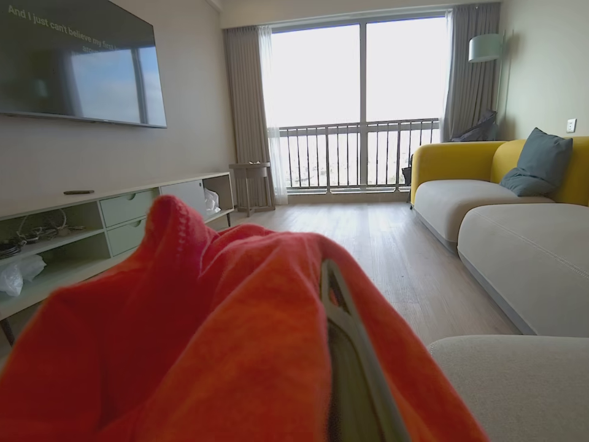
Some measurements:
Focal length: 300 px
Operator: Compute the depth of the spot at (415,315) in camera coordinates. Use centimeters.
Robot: 111.5
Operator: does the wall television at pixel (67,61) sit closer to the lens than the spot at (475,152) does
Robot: Yes.
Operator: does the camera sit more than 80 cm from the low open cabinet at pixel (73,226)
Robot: Yes.
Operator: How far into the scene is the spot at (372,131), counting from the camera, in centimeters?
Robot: 332.8
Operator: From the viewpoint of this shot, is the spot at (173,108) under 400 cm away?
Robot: Yes.
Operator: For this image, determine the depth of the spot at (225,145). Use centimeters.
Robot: 330.5
